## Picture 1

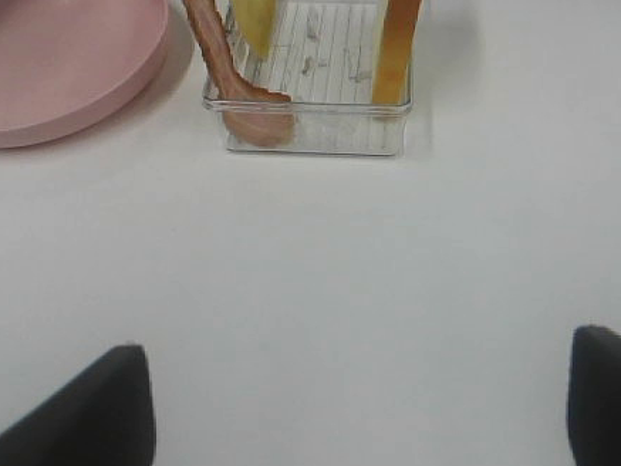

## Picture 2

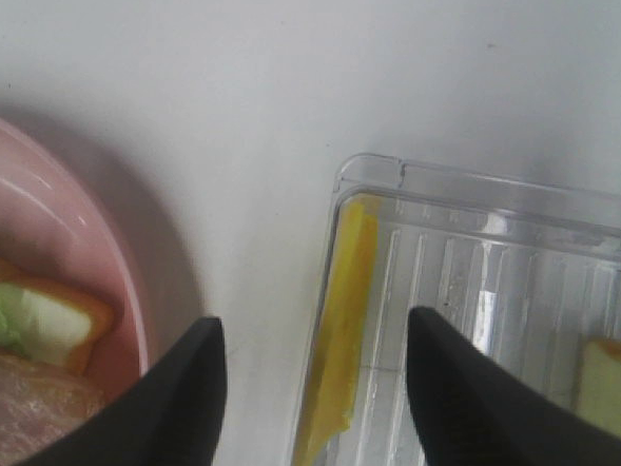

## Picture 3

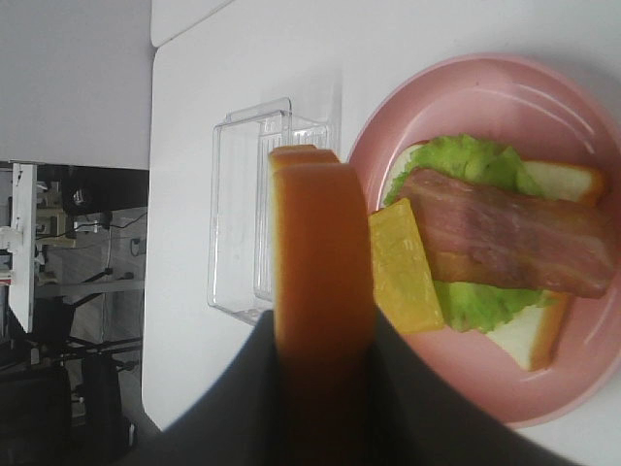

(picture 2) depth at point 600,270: 210 millimetres
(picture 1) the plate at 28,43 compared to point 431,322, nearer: point 431,322
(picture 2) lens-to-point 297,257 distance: 211 millimetres
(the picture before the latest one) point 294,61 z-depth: 213 millimetres
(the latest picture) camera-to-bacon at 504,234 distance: 249 millimetres
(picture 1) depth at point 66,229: 452 millimetres
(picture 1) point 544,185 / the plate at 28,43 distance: 399 millimetres
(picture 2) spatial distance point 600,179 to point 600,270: 36 millimetres
